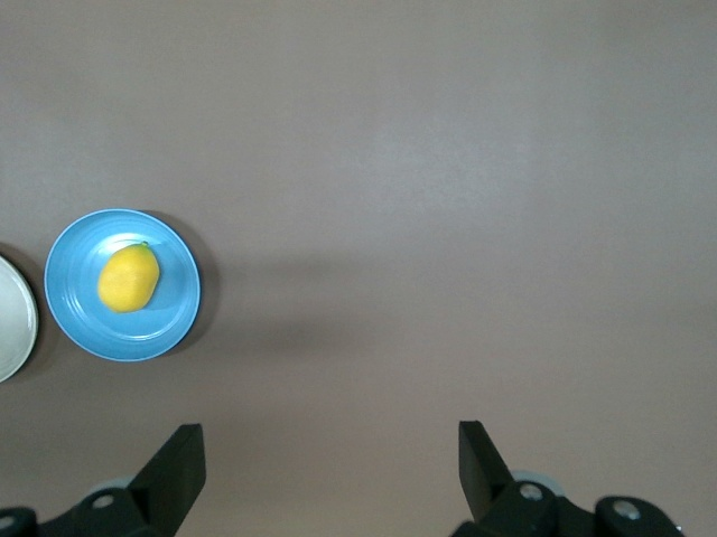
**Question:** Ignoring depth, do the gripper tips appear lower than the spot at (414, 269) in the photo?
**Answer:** yes

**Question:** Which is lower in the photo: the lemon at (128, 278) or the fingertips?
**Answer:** the fingertips

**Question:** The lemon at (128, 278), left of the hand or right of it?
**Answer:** left

